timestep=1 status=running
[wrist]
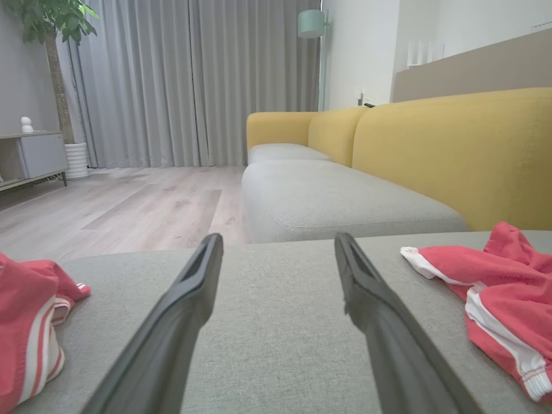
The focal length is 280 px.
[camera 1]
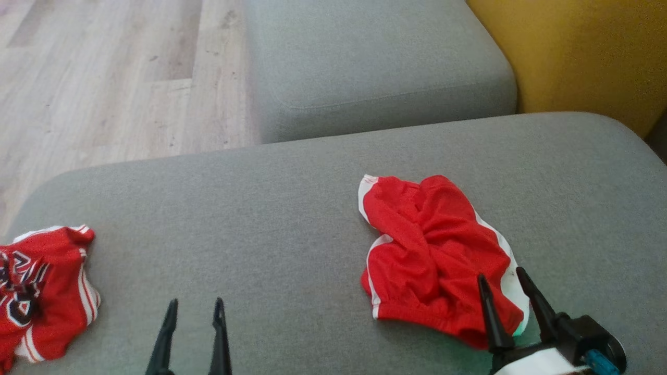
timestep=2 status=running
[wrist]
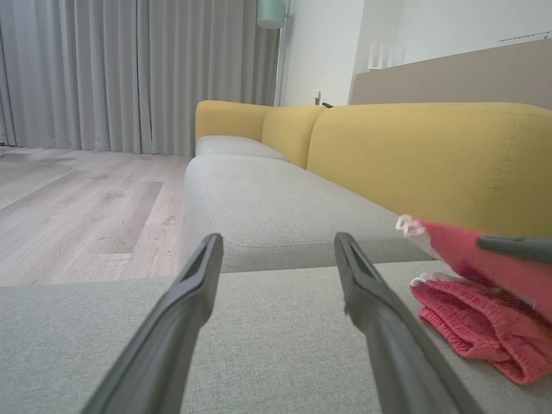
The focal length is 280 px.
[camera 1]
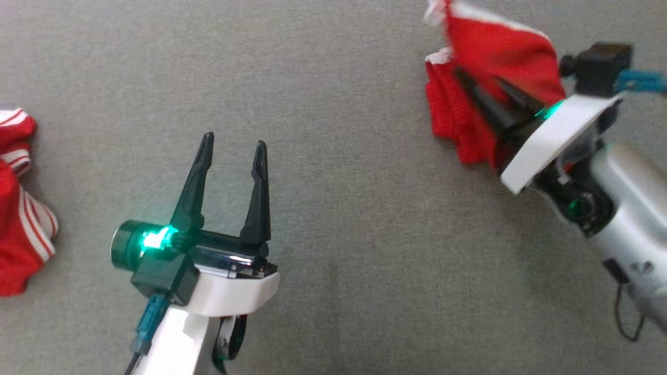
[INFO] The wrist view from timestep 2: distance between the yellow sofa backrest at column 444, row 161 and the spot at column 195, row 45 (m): 3.27
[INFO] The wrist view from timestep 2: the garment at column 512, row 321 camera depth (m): 0.22
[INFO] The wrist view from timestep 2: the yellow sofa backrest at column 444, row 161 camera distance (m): 0.75
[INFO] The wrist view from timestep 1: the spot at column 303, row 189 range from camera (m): 0.93
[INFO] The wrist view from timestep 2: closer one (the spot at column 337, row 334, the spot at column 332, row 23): spot at column 337, row 334
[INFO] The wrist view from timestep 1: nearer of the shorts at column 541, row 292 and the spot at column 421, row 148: shorts at column 541, row 292
